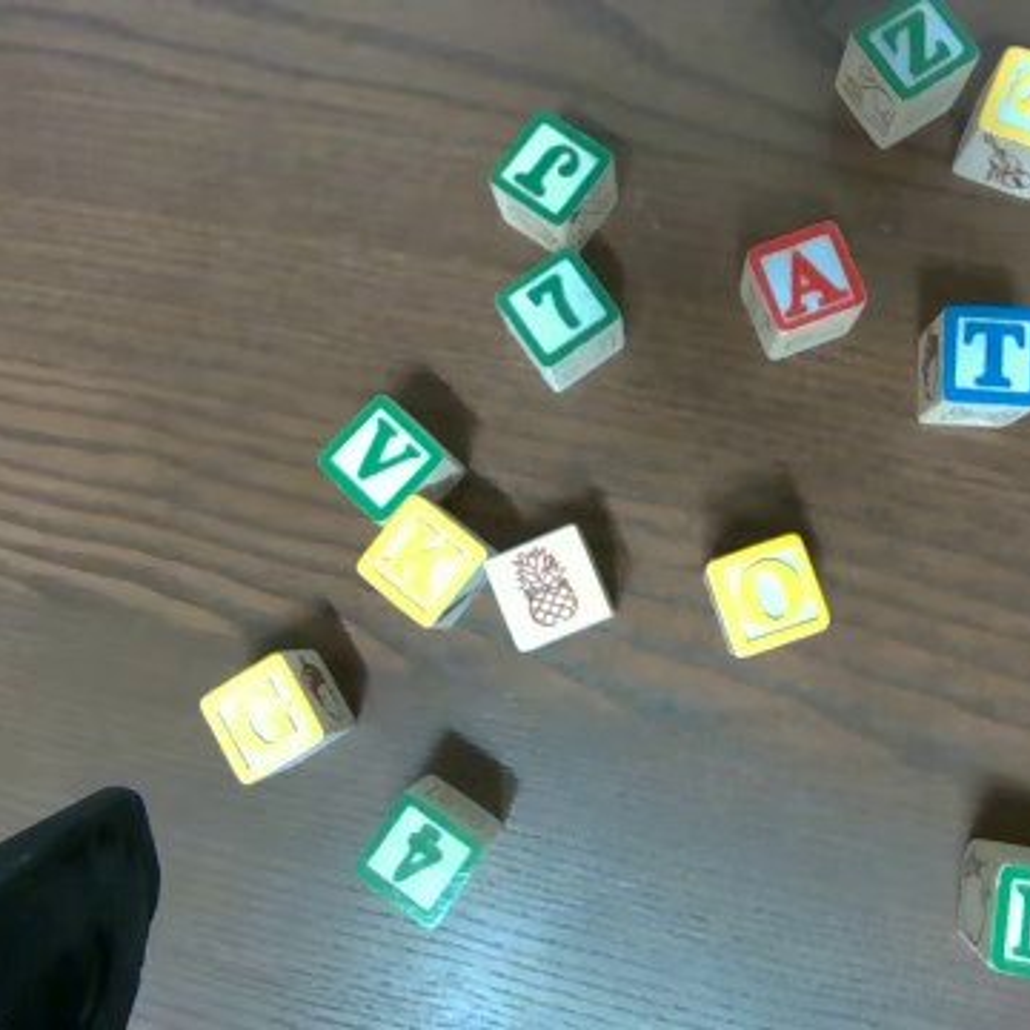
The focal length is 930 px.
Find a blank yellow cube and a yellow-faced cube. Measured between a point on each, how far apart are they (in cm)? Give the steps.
Blank yellow cube: pixel (278, 713), depth ≈ 28.0 cm
Yellow-faced cube: pixel (762, 582), depth ≈ 27.5 cm
Gap across the image ≈ 15.0 cm
Depth gap = 28.0 − 27.5 = 0.5 cm
Straight-line distance = √(gap across the image² + depth gap²) = √(15.0² + 0.5²) = 15.0 cm
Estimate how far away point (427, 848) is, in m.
0.273
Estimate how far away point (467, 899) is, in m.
0.299
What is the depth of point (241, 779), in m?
0.310
